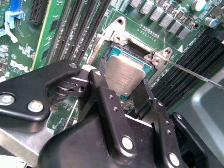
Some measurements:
In this photo, of the cpu @ (127,70) and the surface at (64,122), the more distant one is the surface at (64,122).
Measured from the camera, the farther of the surface at (194,113) and the surface at (77,36) is the surface at (194,113).
The distance of the surface at (205,135) from the cpu @ (127,70) is about 10.1 cm.
Comparing the surface at (115,108) and the surface at (205,135), the more distant object is the surface at (205,135).
In the depth comparison of the surface at (217,12) and the surface at (186,54), the closer one is the surface at (217,12).
